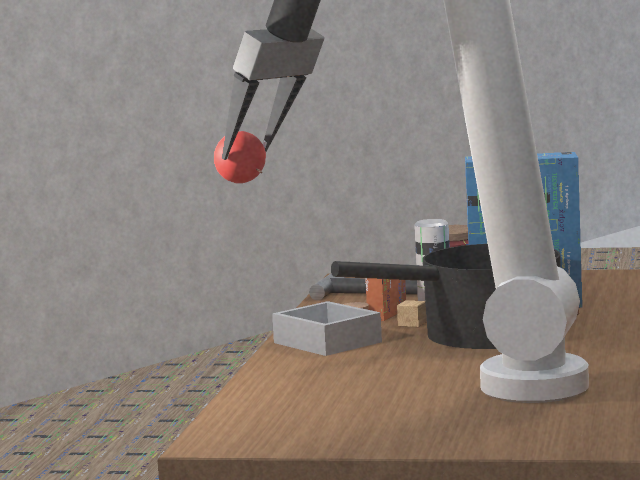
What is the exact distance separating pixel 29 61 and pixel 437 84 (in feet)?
6.065

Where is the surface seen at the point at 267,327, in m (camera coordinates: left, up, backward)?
(0.175, -0.292, -6.236)

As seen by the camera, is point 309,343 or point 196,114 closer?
point 309,343

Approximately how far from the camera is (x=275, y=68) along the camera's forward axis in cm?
239.1

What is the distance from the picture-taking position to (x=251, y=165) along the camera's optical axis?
2.451 m

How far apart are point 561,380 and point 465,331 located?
0.317 meters

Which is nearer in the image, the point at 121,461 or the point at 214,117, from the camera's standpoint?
the point at 121,461

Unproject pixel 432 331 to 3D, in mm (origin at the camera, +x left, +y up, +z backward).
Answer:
(-163, -132, -2706)

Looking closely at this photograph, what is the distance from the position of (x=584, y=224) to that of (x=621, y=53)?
0.719m

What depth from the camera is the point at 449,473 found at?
2144 mm

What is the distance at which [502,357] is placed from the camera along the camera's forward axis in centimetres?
241.8

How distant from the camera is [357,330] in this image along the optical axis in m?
2.690

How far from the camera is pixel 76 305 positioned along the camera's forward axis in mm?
5630

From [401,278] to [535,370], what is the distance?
324 mm

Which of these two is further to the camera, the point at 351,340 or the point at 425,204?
the point at 425,204

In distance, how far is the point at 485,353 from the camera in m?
2.623

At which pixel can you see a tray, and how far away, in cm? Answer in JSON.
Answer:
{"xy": [328, 336], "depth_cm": 265.7}

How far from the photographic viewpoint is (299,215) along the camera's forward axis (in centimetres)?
630.2
